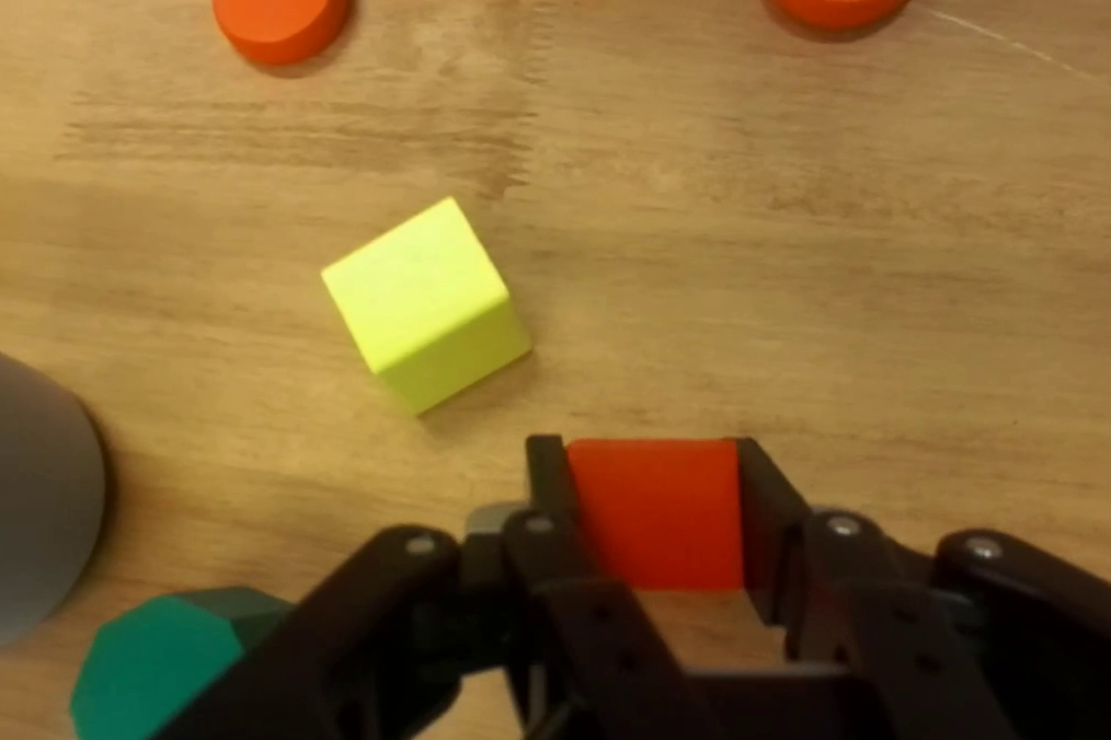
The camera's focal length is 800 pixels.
Is the breadth of the yellow cube near [416, 288] smaller than 4.8 centimetres?
yes
What's the range from the camera to the green block near [163, 649]?
15.5 centimetres
